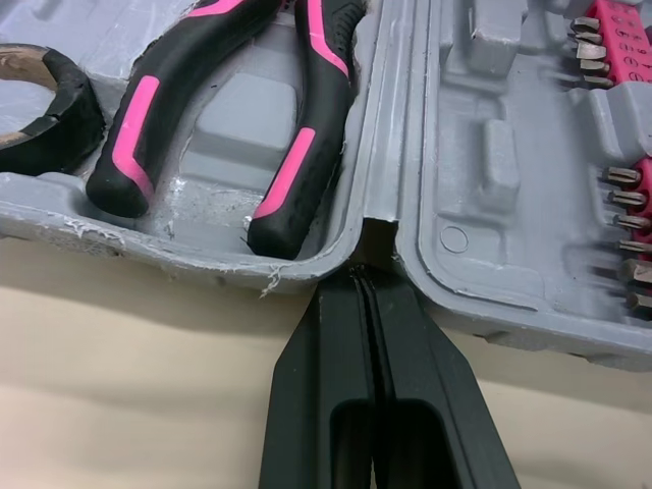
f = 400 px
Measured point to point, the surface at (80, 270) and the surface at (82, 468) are 44 mm apart.
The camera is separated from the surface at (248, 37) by 124 mm.
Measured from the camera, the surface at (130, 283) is 97 mm away.
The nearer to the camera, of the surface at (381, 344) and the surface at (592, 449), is the surface at (381, 344).
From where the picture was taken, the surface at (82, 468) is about 82 mm away.
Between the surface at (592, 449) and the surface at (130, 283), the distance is 117 mm.
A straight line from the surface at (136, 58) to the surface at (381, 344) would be 97 mm long.
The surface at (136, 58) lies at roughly 105 mm from the camera.
